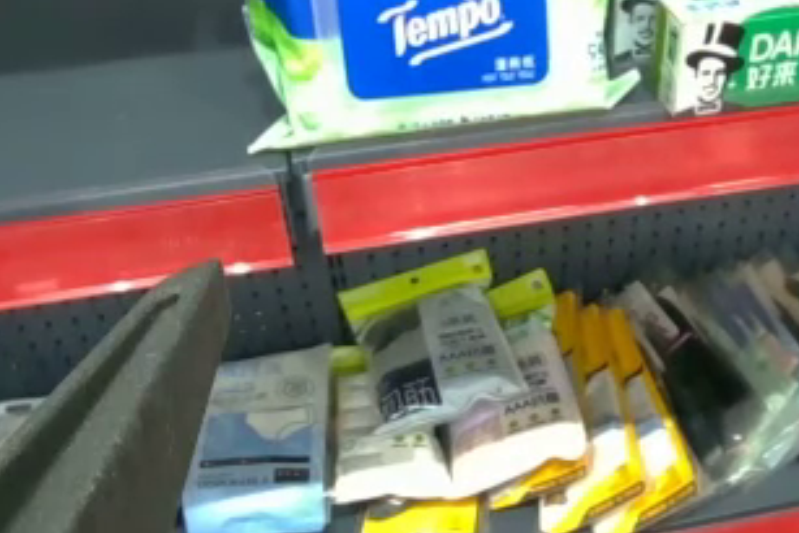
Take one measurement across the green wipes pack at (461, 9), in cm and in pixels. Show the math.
Physical size ≈ 16.8 cm
Edges: (249, 21), (608, 2)
Size in pixels = sqrt((608 - 249)^2 + (21 - 2)^2) = 360 px
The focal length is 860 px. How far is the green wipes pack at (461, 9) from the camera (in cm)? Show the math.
Depth = focal length * physical size / size in pixels = 860 * 16.8 / 360 = 40.1 cm
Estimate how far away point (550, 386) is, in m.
0.763
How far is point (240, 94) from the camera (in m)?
0.472
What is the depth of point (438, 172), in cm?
41.7
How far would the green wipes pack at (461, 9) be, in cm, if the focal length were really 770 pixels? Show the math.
Depth = focal length * physical size / size in pixels = 770 * 16.8 / 360 = 35.9 cm
